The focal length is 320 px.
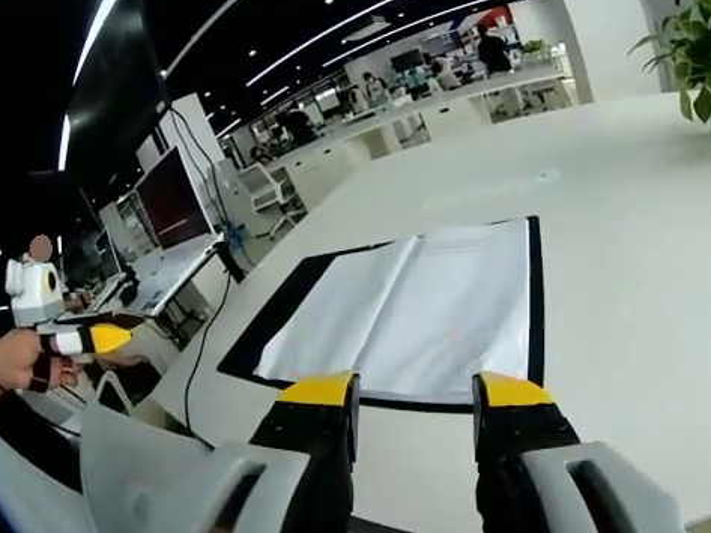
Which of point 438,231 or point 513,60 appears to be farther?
point 513,60

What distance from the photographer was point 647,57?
129.9 cm

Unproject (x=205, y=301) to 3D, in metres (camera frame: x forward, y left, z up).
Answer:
(2.027, 1.051, -0.253)

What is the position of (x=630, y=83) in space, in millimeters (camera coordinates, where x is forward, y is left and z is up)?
(1527, -2205, 1497)

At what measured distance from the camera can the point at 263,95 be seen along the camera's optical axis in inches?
206.00

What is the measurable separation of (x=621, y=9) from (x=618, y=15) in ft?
0.239

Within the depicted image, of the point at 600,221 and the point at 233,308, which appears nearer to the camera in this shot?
the point at 600,221

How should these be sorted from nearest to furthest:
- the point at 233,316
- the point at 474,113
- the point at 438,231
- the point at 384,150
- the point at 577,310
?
the point at 577,310, the point at 438,231, the point at 233,316, the point at 474,113, the point at 384,150

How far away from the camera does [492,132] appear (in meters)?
0.901

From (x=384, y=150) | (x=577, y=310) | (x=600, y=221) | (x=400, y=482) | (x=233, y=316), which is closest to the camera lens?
(x=400, y=482)

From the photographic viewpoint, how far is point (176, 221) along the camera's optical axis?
0.738 meters

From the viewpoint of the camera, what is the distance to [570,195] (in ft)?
1.368

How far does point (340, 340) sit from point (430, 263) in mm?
164

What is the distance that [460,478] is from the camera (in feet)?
0.644

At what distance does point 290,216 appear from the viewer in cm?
353.9

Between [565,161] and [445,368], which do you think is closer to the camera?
[445,368]

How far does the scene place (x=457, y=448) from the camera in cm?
21.9

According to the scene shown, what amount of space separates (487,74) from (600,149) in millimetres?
4179

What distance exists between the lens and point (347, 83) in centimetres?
533.1

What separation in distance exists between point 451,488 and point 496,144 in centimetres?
84.9

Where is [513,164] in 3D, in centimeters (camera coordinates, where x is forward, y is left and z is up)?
(61.7, -34.7, 22.7)

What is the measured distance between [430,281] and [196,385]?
0.434m

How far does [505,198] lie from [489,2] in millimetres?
6693
